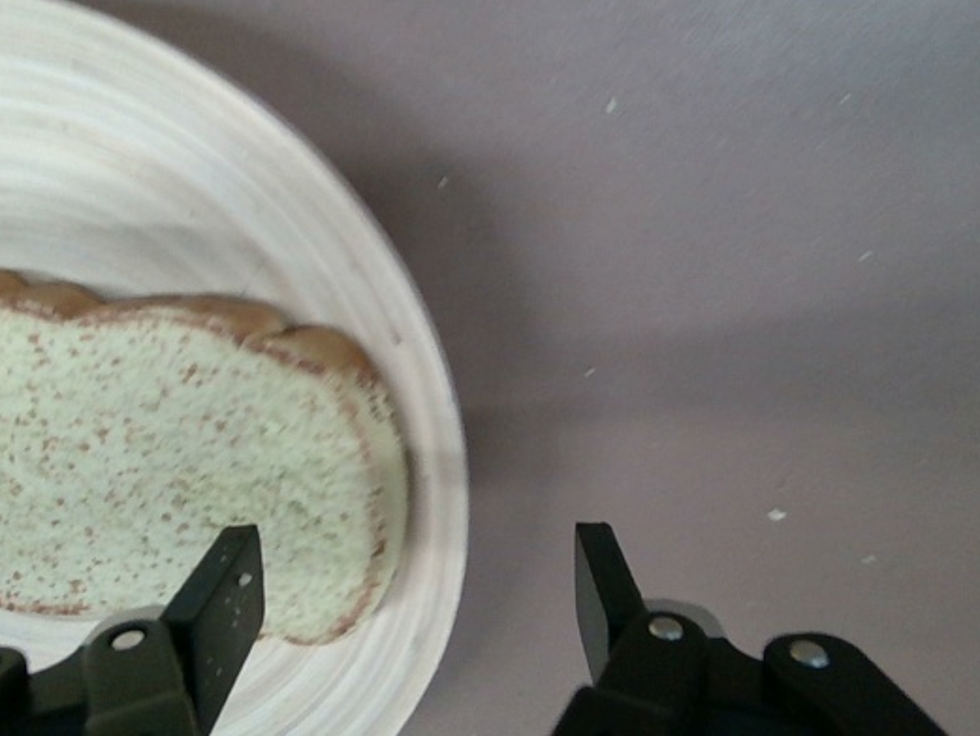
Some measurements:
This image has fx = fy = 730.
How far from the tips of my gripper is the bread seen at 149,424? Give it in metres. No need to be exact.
0.11 metres
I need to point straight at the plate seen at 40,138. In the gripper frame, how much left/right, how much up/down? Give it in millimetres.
115 millimetres to the left and 97 millimetres up
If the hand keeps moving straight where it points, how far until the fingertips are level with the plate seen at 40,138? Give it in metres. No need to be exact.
0.06 metres
